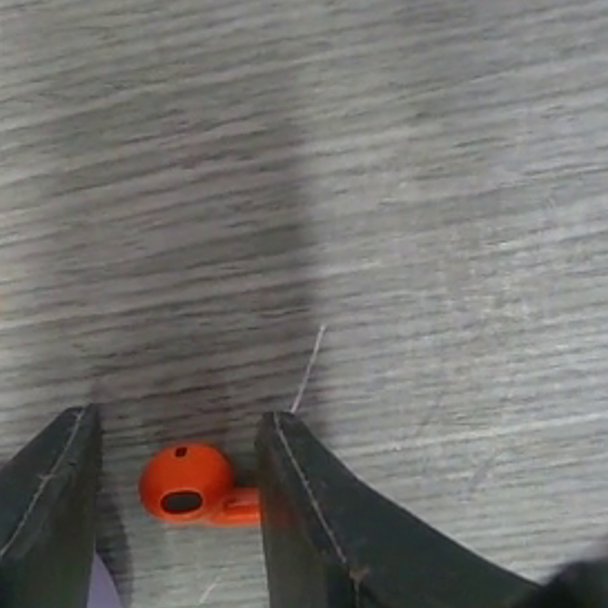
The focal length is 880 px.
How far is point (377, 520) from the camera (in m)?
0.094
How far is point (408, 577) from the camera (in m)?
0.076
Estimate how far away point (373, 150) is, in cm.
13.7
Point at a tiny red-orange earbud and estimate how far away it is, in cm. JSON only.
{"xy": [185, 486], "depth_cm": 14.5}
